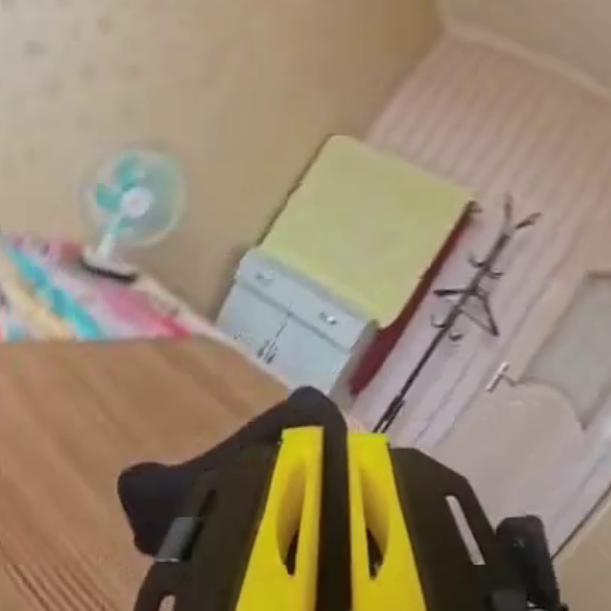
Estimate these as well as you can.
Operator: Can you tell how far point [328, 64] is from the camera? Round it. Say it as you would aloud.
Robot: two hundred forty-five centimetres
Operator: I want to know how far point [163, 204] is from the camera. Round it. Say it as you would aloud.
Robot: one hundred sixty-six centimetres
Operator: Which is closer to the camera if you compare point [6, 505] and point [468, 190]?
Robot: point [6, 505]
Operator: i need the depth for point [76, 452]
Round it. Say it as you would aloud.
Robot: sixty-four centimetres
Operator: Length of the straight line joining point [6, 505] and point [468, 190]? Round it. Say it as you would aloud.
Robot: two hundred seventy-five centimetres
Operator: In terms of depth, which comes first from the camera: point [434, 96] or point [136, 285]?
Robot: point [136, 285]
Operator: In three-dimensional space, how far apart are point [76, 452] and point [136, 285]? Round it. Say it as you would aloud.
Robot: one hundred thirteen centimetres
